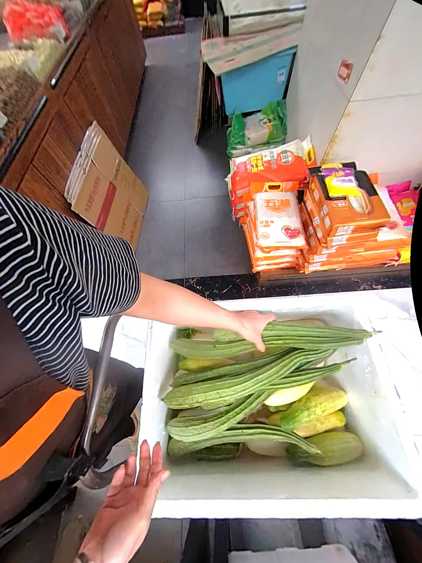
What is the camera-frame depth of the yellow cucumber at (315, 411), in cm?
53.5
